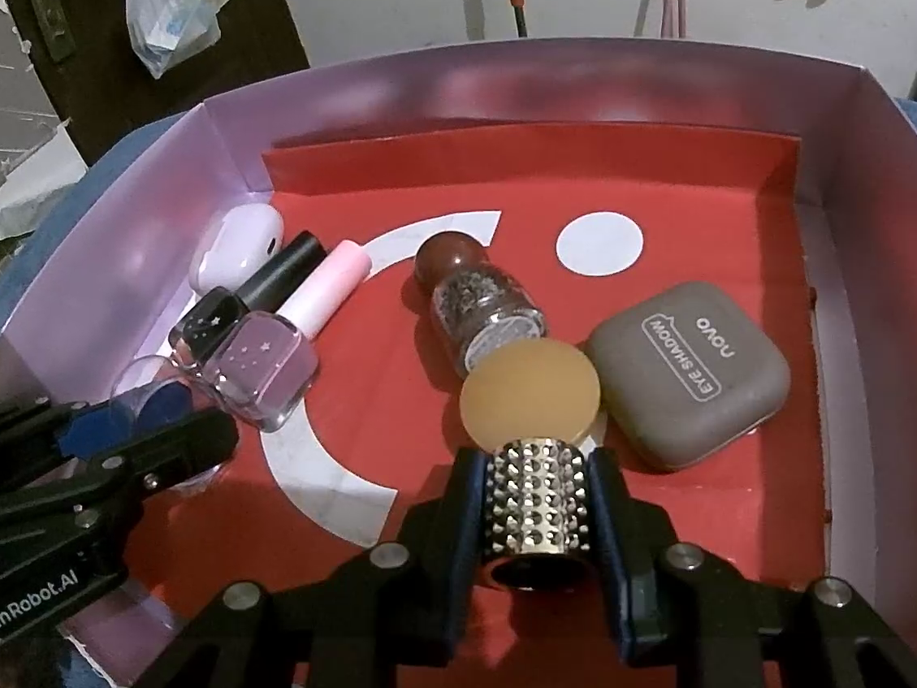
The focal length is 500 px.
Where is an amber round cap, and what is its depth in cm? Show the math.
Pixel: (533, 400)
Edge pixels: (459, 399), (600, 387)
Apparent size = sqrt((600 - 459)^2 + (399 - 387)^2) = 142 px
Real size: about 3.8 cm
Distance = focal length * real size / apparent size = 500 * 3.8 / 142 = 13.4 cm
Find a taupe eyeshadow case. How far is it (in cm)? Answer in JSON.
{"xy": [685, 375], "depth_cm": 12.4}
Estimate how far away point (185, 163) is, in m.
0.206
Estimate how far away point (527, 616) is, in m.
0.110
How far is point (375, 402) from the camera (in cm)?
15.6
